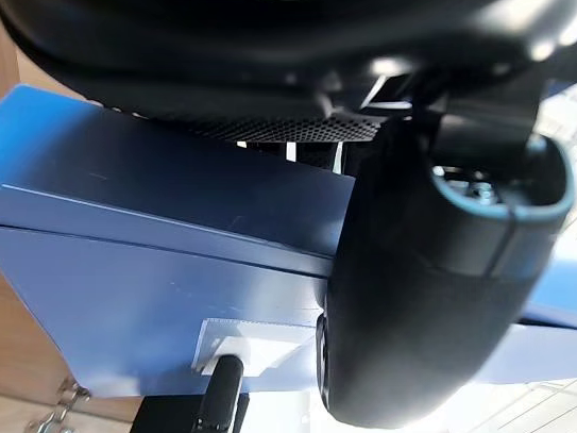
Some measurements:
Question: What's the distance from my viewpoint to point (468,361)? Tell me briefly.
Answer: 63 mm from the camera.

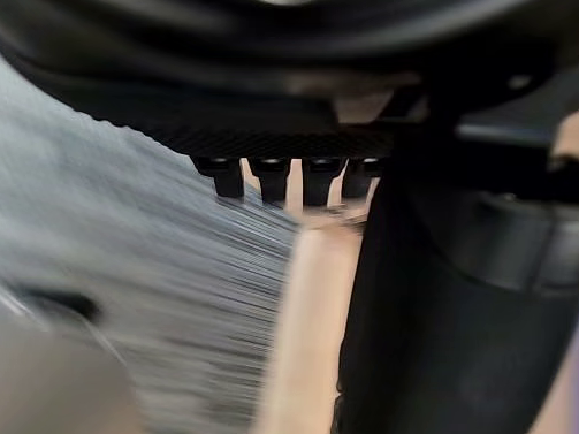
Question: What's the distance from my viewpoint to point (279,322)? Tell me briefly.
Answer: 688 mm from the camera.

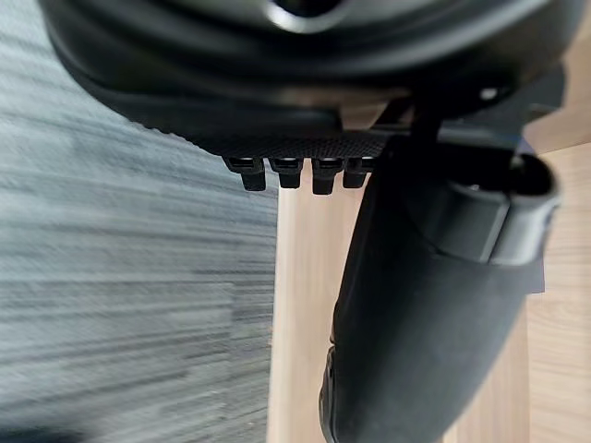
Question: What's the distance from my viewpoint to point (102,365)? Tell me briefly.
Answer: 504 mm from the camera.

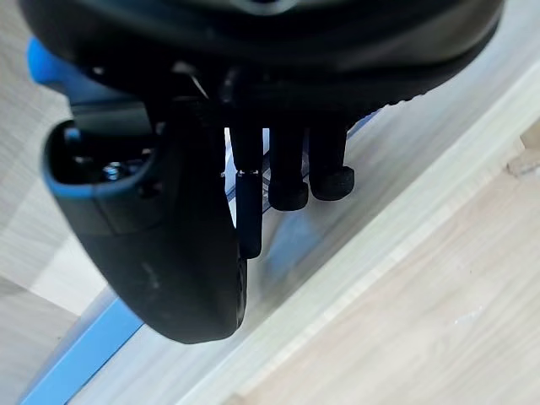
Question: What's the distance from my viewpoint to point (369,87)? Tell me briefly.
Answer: 58 mm from the camera.

